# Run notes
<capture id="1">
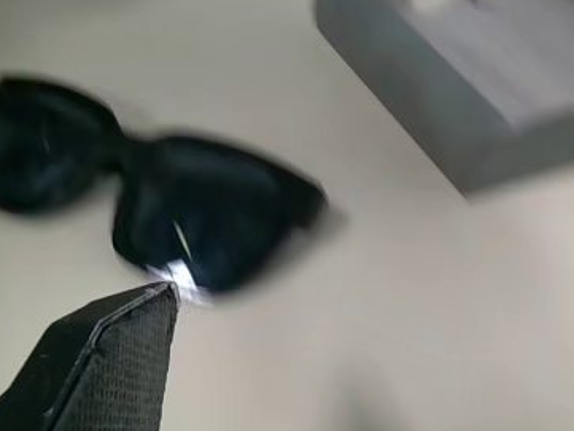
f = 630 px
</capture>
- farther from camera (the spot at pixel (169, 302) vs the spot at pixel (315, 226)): the spot at pixel (315, 226)
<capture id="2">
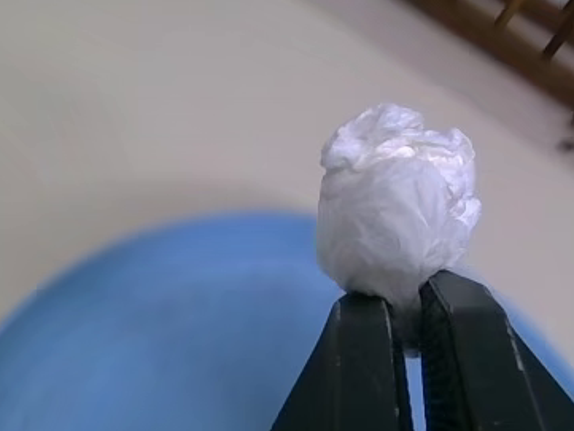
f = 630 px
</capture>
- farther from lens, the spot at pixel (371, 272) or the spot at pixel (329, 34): the spot at pixel (329, 34)
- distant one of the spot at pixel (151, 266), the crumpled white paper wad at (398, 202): the spot at pixel (151, 266)
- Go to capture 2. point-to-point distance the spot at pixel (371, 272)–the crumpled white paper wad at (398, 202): 0.011 metres
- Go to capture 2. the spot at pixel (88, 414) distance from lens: 0.166 metres
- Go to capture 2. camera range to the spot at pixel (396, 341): 0.078 metres
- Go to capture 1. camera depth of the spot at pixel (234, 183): 0.205 metres
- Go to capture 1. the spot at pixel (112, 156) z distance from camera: 0.223 metres
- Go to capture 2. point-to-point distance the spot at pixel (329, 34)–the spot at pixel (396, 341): 0.336 metres
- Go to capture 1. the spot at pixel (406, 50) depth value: 0.254 metres
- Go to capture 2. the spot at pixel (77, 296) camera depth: 0.180 metres
